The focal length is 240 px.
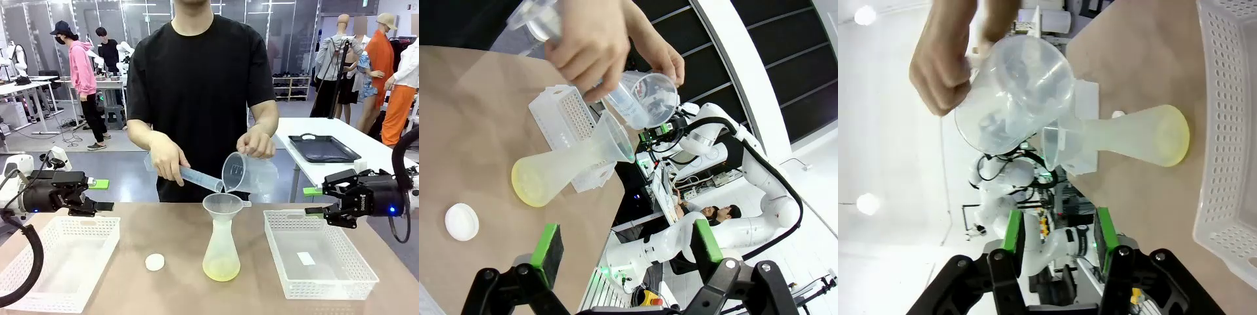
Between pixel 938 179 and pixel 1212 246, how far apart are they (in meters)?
5.321

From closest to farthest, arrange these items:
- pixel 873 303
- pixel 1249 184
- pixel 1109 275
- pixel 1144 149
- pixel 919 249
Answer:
1. pixel 1109 275
2. pixel 1249 184
3. pixel 1144 149
4. pixel 873 303
5. pixel 919 249

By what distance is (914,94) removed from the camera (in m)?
4.367

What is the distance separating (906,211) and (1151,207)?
570.9cm

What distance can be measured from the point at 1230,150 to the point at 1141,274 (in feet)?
0.721

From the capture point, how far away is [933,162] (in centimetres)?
473.8

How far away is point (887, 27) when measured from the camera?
3883mm

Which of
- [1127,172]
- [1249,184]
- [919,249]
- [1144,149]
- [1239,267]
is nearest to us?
[1239,267]

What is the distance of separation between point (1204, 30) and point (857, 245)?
5768mm

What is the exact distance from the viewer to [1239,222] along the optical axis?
231 mm

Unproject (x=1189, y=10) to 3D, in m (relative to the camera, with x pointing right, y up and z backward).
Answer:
(0.230, 0.247, -0.284)

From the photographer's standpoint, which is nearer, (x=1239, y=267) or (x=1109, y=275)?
(x=1109, y=275)

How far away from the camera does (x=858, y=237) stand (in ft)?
12.829

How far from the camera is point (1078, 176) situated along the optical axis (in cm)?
89.5

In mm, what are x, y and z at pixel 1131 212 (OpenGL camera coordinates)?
(193, -118, -527)

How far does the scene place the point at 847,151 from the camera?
13.774 ft

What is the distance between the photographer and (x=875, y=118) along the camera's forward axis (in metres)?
4.257

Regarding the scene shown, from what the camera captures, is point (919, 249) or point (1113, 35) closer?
point (1113, 35)

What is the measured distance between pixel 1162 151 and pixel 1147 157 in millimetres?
26

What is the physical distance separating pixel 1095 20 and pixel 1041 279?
302.1cm

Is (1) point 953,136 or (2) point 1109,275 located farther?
(1) point 953,136

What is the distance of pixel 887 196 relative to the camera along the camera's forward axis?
462.4cm

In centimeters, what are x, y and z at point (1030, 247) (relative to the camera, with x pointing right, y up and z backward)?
(-6.7, -31.7, -84.6)
